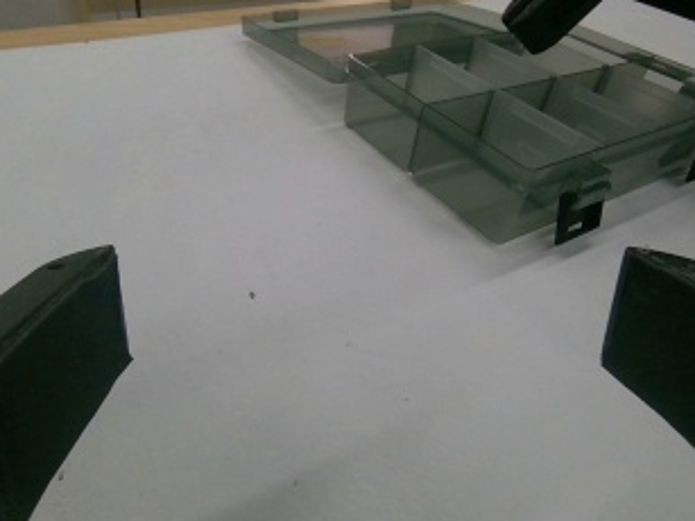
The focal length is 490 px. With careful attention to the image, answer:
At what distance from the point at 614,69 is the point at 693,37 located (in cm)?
29.3

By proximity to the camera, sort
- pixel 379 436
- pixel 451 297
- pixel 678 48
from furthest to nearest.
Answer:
pixel 678 48 > pixel 451 297 > pixel 379 436

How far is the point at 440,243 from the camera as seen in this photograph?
0.226 m

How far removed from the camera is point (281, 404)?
6.21 inches

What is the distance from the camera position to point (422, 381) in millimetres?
171

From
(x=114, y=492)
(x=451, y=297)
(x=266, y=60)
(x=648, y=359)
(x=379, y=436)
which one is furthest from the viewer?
(x=266, y=60)

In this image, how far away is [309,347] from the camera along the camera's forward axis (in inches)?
6.90

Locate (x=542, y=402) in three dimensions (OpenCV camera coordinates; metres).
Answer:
(0.066, 0.048, 0.172)

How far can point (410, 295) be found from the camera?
0.200 m

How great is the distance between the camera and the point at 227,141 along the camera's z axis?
266mm

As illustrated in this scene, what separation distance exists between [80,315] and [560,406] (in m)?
0.156

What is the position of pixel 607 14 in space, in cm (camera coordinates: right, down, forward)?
(27.4, -26.0, 53.5)

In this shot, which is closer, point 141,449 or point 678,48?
point 141,449

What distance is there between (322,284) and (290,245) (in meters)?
0.026

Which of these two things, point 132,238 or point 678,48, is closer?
point 132,238

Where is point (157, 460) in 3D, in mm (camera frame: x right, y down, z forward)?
(-55, 58, 139)

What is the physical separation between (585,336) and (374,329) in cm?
8.3

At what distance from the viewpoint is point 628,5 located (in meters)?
0.569

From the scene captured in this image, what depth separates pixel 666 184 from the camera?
290 millimetres

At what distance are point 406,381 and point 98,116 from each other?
22.7 cm

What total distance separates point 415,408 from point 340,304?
49mm

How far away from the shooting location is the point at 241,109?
0.294 meters

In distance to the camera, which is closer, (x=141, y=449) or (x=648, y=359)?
(x=648, y=359)
